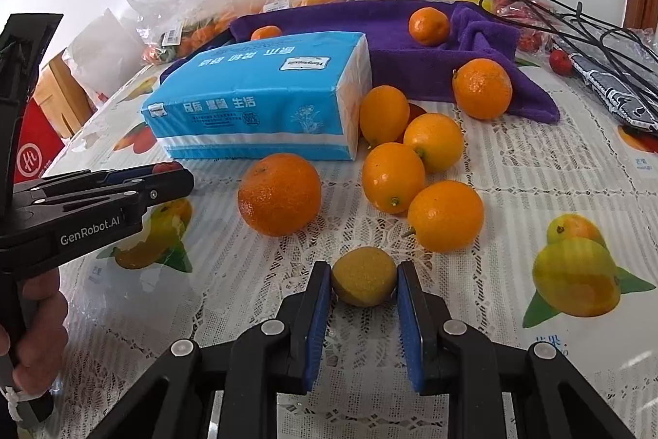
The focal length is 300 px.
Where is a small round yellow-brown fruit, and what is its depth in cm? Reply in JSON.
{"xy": [364, 273], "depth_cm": 11.0}
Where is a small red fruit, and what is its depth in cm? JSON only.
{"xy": [559, 59], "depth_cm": 24.3}
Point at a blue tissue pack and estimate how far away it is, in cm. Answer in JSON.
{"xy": [261, 97], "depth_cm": 15.0}
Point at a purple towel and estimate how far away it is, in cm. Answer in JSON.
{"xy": [407, 66], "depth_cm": 21.0}
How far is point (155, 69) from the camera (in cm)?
40.5
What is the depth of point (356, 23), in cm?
36.2
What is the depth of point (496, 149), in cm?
17.9
